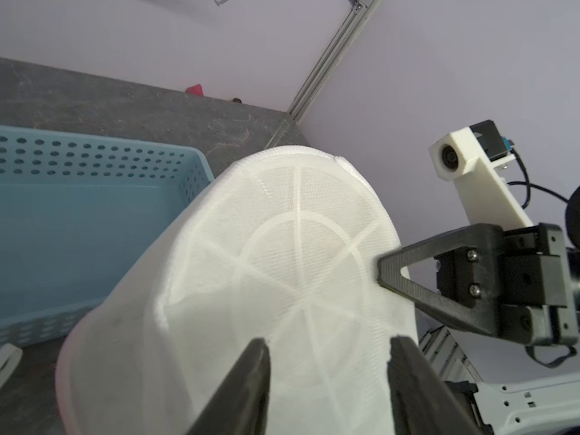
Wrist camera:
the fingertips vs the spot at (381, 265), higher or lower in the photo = lower
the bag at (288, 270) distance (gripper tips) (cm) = 6
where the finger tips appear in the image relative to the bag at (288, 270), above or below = below
